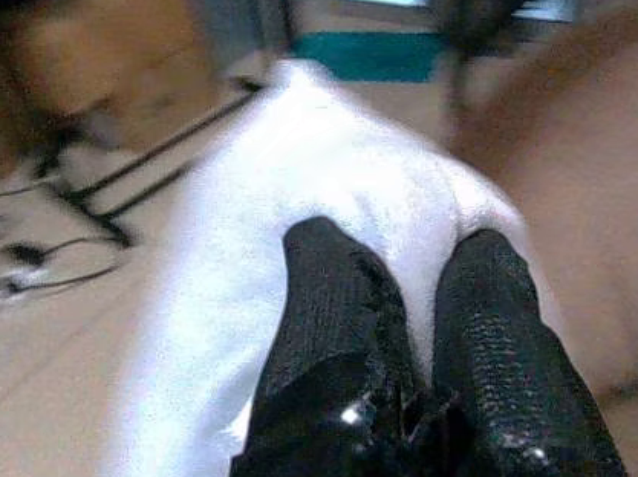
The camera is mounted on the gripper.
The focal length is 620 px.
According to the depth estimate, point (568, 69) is 18.4 inches from the camera.
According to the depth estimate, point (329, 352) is 2.5 inches from the camera.
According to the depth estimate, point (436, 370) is 2.7 inches from the camera.
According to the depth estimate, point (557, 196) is 17.9 inches from the camera.
